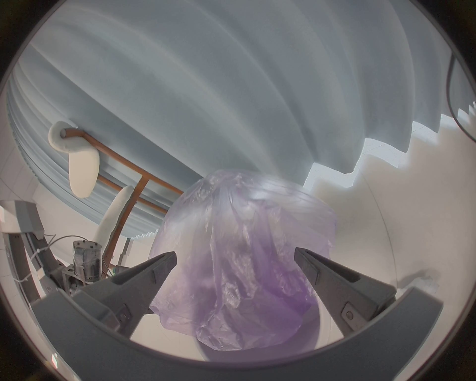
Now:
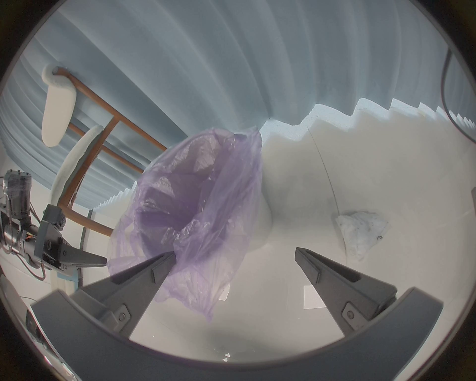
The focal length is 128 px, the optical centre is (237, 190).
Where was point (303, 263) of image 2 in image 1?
on the gripper
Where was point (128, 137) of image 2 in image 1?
[161, 189]
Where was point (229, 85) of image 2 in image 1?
[271, 141]
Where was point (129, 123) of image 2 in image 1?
[159, 182]
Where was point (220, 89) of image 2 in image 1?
[261, 149]
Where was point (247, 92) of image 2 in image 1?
[290, 141]
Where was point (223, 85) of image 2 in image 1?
[264, 143]
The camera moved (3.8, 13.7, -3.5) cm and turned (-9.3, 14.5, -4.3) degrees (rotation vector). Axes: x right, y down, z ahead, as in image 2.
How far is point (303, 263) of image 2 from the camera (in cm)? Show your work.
Match in image 1: it moves with the camera, so can't triangulate
Depth by eye ≈ 7.9 cm
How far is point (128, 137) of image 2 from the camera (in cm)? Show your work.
Match in image 1: (161, 189)
Lens distortion: too large to triangulate
Depth by eye ≈ 48.2 cm
